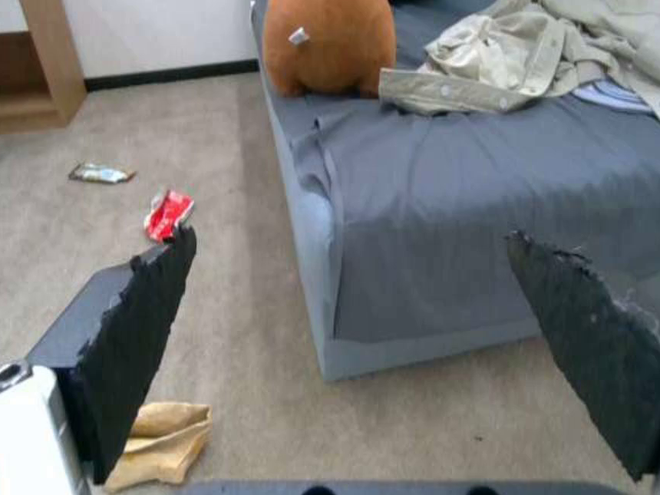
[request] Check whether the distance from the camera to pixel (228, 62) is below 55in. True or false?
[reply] false
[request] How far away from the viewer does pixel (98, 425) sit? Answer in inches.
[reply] 2.7in
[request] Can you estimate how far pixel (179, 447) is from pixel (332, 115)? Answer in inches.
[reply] 19.0in
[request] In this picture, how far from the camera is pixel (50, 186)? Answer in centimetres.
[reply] 116.7cm
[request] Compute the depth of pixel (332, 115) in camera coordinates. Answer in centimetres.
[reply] 65.7cm
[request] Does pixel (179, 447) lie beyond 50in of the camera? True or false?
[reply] false
